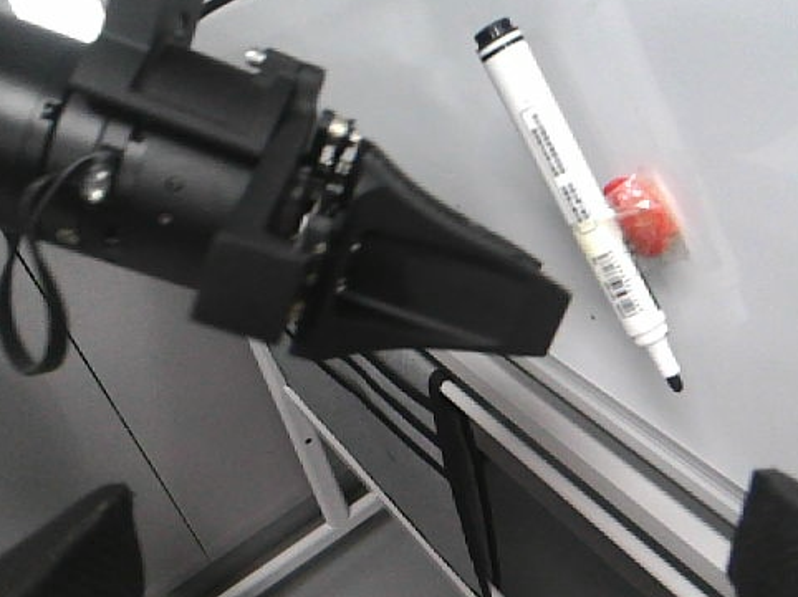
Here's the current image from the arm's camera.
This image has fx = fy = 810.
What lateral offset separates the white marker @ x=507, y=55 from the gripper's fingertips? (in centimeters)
Around 2.2 centimeters to the right.
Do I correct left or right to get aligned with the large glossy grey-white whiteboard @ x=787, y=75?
Right, as far as I can tell.
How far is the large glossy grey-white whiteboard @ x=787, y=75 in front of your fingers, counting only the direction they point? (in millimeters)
Still 120 millimeters.
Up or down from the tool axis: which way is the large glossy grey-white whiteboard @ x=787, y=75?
Move up.
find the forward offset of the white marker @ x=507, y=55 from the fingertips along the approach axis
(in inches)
About 6.8 inches.
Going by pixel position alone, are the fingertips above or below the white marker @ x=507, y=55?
The fingertips appear below the white marker @ x=507, y=55 in the image.
